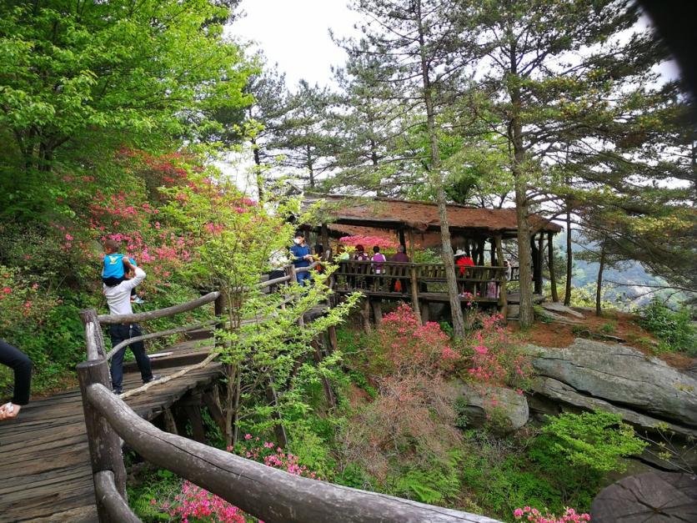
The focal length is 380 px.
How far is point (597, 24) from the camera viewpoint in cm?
1050

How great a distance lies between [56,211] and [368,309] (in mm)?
8997

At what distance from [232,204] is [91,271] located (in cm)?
553

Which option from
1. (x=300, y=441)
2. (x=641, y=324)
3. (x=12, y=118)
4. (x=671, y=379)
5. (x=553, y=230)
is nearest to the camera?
(x=12, y=118)

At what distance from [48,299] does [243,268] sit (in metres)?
5.15

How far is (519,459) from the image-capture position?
31.1 ft

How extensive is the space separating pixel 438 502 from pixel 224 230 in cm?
655

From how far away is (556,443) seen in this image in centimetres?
912

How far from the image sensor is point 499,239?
594 inches

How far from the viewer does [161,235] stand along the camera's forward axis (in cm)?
1124

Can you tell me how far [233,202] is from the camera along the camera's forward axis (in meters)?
5.03

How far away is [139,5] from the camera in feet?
23.6

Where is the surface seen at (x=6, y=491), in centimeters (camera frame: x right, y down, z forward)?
(-268, 180, 300)

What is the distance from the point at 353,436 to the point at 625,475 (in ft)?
22.8

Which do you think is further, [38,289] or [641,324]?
[641,324]

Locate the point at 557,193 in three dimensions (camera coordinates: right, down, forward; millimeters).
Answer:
(5860, -1918, 10750)

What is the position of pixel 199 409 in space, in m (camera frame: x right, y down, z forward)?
(-2.26, 2.24, 5.83)

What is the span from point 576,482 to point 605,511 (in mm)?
4680

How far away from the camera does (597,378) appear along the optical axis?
1071 cm

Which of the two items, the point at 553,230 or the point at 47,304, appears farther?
the point at 553,230

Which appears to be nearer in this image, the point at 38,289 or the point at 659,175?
the point at 38,289

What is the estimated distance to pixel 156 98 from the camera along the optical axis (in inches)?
293

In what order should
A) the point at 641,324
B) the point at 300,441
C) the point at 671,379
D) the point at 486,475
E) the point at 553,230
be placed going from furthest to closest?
the point at 553,230
the point at 641,324
the point at 671,379
the point at 486,475
the point at 300,441
